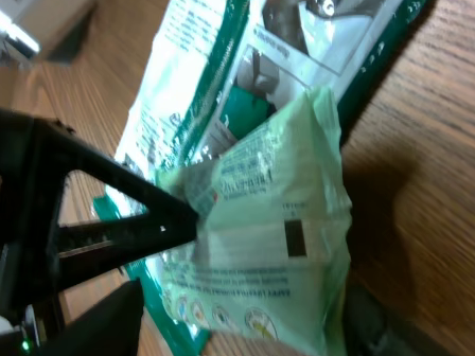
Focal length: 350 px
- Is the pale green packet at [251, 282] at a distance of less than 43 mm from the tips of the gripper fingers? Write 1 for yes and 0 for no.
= 1
